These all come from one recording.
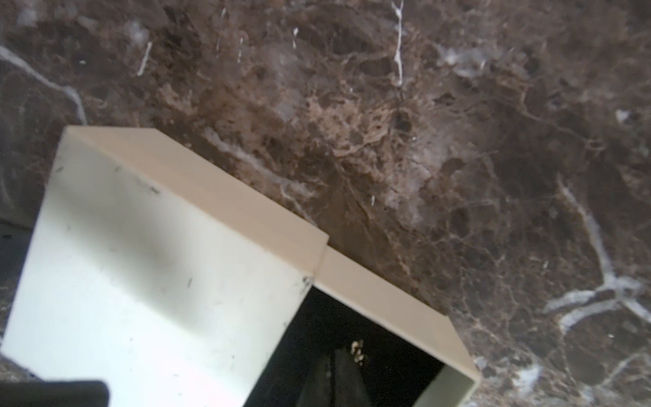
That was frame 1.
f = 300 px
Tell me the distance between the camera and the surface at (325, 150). 11.1 cm.
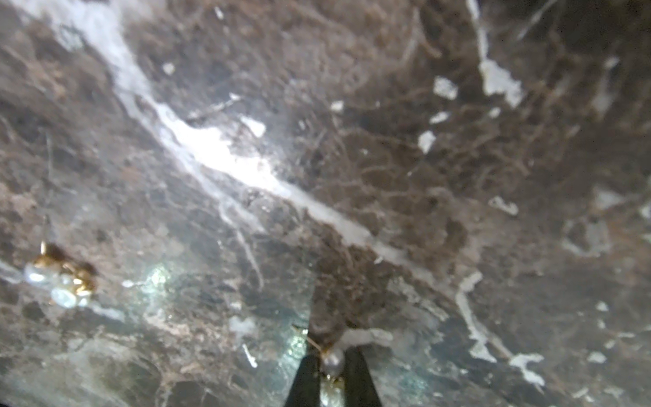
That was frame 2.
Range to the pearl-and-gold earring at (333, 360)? 9.5 cm.
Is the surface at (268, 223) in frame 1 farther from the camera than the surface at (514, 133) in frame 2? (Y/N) Y.
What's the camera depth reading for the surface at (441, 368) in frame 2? 9.2 cm.
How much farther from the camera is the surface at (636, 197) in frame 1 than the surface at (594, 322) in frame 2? 2.4 cm.
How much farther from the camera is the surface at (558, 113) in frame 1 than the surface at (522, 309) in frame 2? 2.1 cm.
